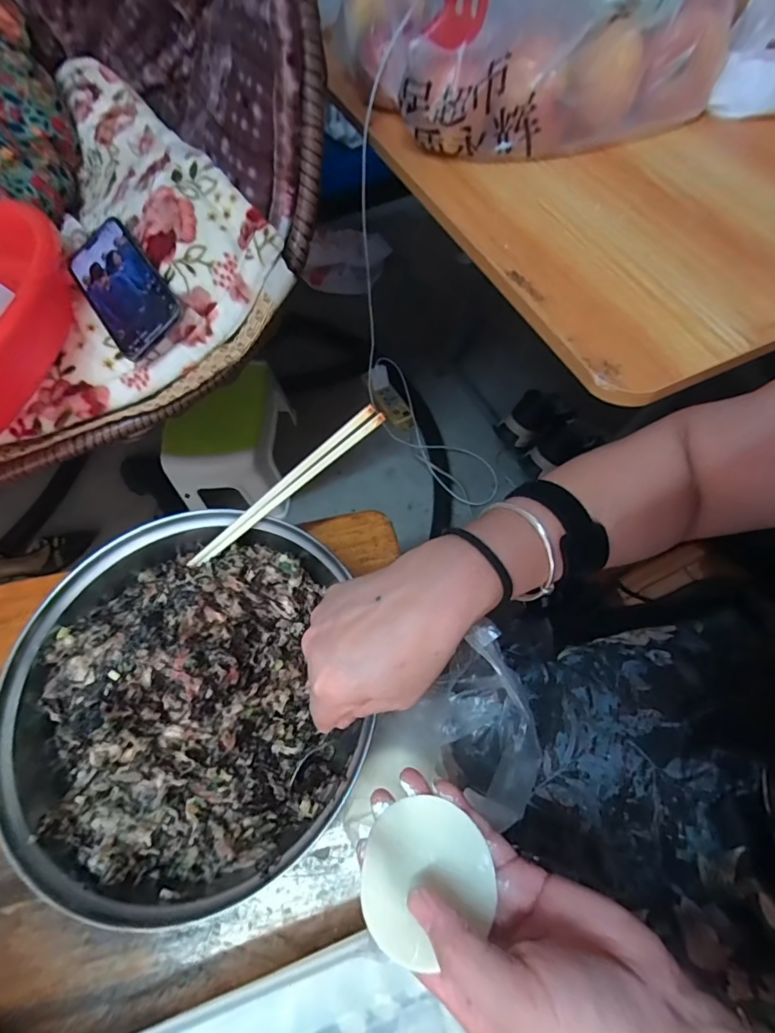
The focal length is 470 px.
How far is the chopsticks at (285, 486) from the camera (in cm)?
38.3
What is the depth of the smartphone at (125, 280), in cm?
49.1
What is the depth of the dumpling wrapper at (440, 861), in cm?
24.5
